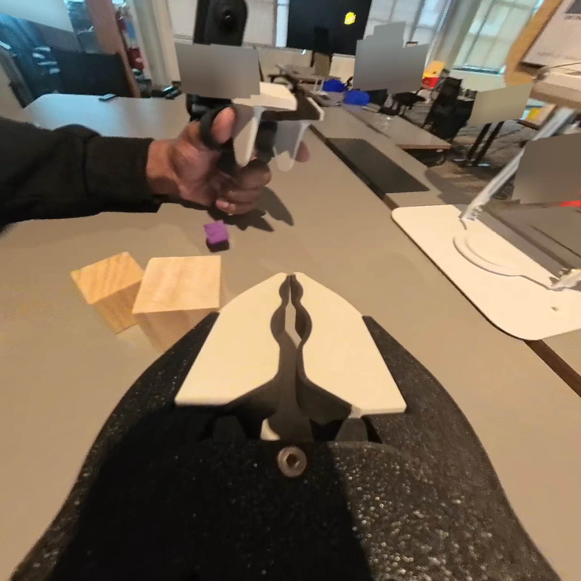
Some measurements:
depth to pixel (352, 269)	26.4 cm
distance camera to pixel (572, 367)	20.9 cm
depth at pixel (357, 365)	7.3 cm
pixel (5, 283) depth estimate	20.9 cm
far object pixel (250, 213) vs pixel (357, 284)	Pixel (250, 213)
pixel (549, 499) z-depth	14.5 cm
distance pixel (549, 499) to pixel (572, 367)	12.3 cm
